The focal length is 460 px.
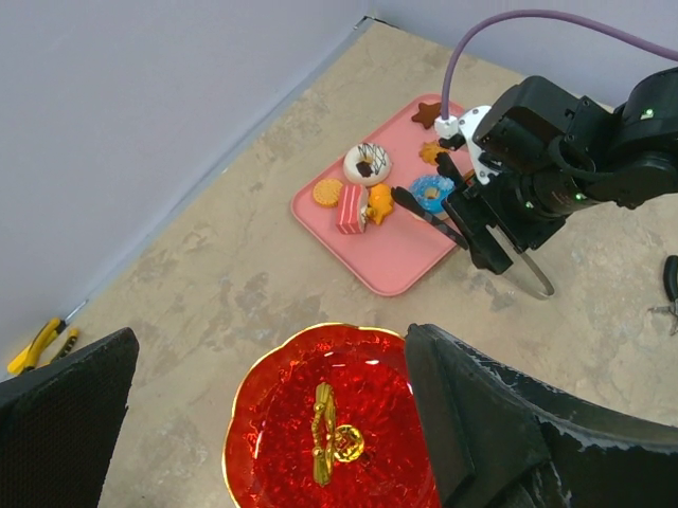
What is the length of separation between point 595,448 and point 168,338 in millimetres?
609

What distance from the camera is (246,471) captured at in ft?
0.975

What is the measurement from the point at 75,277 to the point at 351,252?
0.405m

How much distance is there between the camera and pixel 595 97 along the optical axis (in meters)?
0.733

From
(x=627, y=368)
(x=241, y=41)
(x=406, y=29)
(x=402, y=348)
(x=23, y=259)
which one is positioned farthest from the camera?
(x=406, y=29)

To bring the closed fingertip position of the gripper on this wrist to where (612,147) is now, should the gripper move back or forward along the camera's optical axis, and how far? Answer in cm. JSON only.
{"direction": "forward", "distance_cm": 19.8}

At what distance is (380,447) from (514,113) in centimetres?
26.9

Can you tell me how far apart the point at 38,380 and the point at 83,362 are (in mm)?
14

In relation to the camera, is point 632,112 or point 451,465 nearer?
point 451,465

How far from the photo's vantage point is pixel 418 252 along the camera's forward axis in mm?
618

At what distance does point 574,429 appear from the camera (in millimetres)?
71

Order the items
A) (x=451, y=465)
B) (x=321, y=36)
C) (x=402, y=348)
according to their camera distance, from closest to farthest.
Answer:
1. (x=451, y=465)
2. (x=402, y=348)
3. (x=321, y=36)

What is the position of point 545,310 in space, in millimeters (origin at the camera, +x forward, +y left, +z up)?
(566, -246, -68)

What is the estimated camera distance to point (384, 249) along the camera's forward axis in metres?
0.626

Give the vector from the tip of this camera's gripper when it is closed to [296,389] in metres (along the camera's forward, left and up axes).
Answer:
(0.171, 0.011, -0.069)

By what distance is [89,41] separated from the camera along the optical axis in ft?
1.649

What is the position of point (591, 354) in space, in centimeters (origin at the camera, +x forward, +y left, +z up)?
(53.8, -28.6, -11.4)

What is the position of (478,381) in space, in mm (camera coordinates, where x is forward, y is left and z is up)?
(99, -29, -27)

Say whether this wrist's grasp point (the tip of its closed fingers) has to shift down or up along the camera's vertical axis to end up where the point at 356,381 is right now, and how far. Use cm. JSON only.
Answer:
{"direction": "down", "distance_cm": 6.3}

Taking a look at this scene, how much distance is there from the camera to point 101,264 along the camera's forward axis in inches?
26.09

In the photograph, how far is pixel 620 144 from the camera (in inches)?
13.20

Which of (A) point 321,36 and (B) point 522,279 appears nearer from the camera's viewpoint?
(B) point 522,279

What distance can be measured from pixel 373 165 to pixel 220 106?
0.261 metres

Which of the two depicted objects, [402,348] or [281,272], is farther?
[281,272]

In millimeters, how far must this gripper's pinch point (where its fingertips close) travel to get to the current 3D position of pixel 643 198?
313

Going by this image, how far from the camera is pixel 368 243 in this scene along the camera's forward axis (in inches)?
24.87

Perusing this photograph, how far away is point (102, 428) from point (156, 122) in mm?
594
